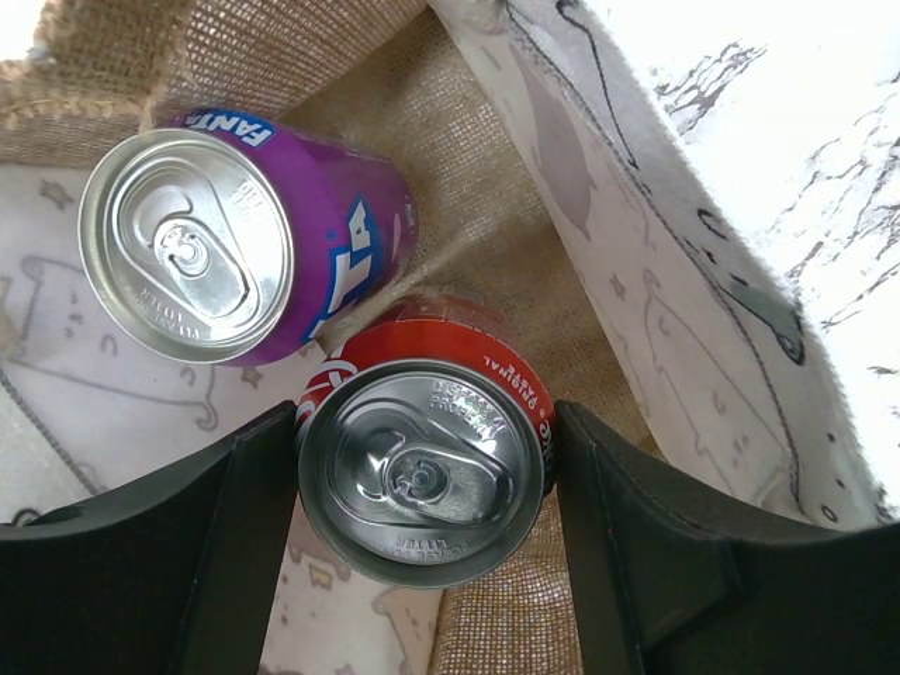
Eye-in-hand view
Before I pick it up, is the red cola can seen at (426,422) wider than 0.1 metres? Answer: nope
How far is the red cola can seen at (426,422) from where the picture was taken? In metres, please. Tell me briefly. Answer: Estimated at 0.118 metres.
